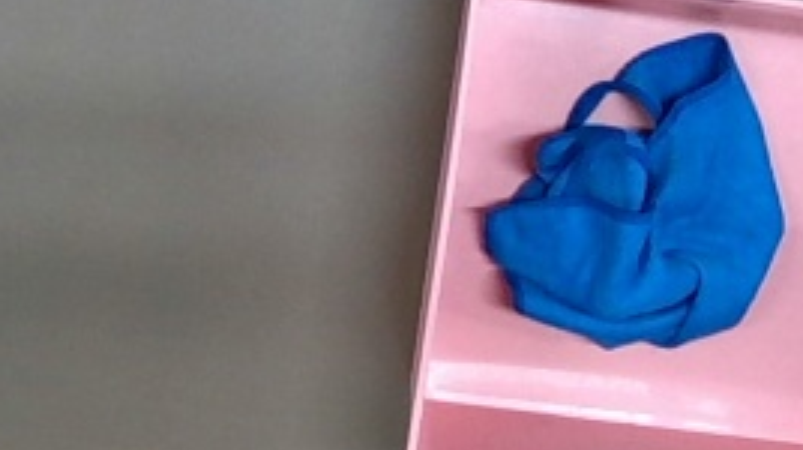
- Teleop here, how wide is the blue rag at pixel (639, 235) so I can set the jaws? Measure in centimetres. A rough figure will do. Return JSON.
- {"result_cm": 15}
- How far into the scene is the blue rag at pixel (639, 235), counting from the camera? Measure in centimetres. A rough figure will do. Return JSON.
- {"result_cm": 55}
